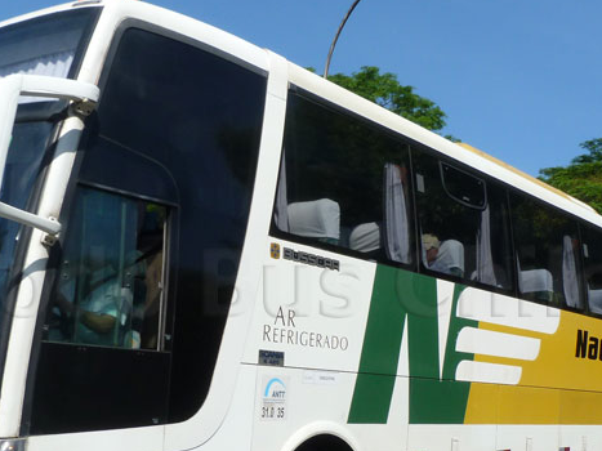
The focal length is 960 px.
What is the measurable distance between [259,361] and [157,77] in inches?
73.0

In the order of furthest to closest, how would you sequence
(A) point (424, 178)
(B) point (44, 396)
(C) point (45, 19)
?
(A) point (424, 178), (C) point (45, 19), (B) point (44, 396)

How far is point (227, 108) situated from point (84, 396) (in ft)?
6.95

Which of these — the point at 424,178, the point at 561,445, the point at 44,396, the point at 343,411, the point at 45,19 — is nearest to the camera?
the point at 44,396

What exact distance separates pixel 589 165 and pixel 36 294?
144 feet

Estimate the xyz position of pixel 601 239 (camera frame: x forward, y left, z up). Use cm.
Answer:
(1149, -349, -17)

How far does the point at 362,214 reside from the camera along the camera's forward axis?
7.17 m

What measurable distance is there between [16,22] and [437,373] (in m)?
4.32

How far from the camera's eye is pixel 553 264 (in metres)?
10.1

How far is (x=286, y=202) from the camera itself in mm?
6424

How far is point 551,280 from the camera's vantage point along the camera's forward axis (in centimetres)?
1004

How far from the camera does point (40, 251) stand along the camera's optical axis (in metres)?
4.69

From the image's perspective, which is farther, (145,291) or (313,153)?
(313,153)

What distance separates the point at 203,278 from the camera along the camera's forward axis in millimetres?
5627

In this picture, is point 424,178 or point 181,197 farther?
point 424,178

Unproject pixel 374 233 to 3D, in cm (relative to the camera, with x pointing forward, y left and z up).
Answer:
(726, -55, -6)

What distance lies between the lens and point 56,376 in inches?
184

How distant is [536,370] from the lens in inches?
376

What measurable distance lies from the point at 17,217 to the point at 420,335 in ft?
13.4

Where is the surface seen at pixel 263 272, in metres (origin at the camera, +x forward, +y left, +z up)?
(6.11, 0.24, -0.30)

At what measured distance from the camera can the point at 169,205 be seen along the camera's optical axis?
5.46 meters

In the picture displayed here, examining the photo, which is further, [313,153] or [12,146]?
[313,153]

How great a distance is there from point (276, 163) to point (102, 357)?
2.00 meters
